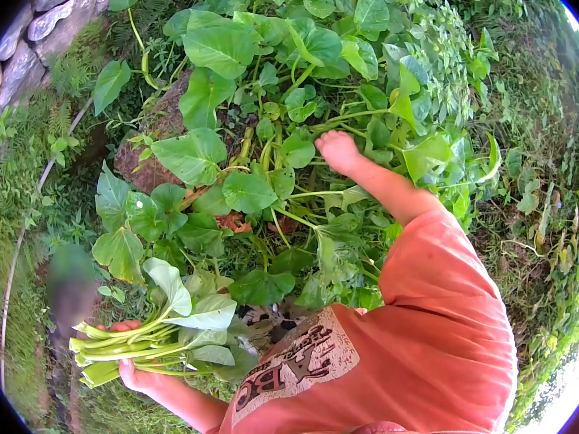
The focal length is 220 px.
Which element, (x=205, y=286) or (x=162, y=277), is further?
(x=205, y=286)

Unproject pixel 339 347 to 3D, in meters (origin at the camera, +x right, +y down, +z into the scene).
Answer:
(0.061, 0.162, 0.238)

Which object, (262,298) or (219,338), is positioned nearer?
(219,338)

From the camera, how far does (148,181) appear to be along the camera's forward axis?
1.619ft

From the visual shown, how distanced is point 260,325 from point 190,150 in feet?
1.68

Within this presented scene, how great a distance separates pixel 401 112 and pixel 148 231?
20.98 inches

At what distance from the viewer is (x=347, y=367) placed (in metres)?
0.20

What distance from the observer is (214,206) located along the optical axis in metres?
0.47

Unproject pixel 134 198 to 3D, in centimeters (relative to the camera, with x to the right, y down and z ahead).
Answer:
(-29.2, -3.4, 34.4)

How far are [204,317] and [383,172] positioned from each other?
37.8cm

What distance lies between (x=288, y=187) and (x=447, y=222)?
300 mm

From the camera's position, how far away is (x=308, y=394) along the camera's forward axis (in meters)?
0.19

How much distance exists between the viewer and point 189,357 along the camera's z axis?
0.29 m

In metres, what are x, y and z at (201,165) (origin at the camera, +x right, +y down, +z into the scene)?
(-0.169, -0.098, 0.395)

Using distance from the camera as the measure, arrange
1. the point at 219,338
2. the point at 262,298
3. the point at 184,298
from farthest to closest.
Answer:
the point at 262,298
the point at 219,338
the point at 184,298

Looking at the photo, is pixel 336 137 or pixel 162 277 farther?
pixel 336 137

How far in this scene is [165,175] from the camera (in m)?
0.51

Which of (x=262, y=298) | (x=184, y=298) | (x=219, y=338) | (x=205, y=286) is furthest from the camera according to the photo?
(x=262, y=298)

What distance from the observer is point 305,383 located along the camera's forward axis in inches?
8.10

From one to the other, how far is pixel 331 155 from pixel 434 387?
0.45 metres

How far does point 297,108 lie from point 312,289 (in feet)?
1.38

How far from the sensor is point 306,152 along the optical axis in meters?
0.46

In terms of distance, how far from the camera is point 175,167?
357mm
